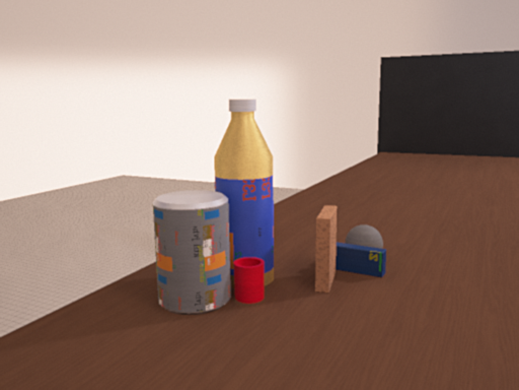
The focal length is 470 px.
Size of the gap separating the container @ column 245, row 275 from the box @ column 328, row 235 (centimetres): 5.6
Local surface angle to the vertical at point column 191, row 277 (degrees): 0
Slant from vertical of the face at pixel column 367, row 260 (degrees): 0
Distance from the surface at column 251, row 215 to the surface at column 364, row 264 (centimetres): 15.2
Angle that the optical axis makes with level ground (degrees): 12
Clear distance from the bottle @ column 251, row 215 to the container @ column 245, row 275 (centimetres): 0.6
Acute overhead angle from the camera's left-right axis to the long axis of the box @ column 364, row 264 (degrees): 29
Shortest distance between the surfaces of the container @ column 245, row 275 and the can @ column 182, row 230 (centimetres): 0.4
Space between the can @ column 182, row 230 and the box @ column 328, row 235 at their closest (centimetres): 9.1
